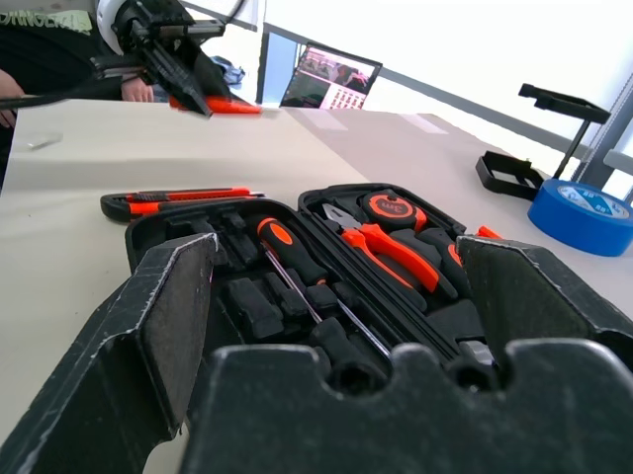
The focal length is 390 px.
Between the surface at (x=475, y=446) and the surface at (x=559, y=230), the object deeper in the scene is the surface at (x=559, y=230).
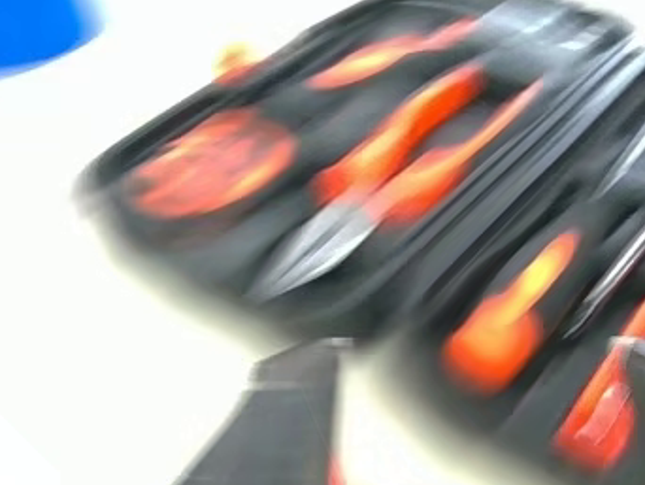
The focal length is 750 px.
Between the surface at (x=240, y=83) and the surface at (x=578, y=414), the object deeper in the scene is the surface at (x=240, y=83).
